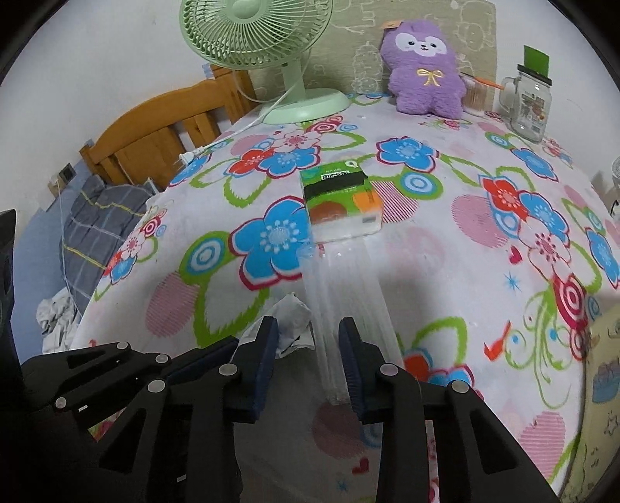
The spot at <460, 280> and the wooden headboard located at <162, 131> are 0.800 m apart.
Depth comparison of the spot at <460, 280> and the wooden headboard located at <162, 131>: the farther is the wooden headboard located at <162, 131>.
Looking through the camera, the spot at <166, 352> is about 0.142 m away.
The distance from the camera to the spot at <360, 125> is 0.294 m.
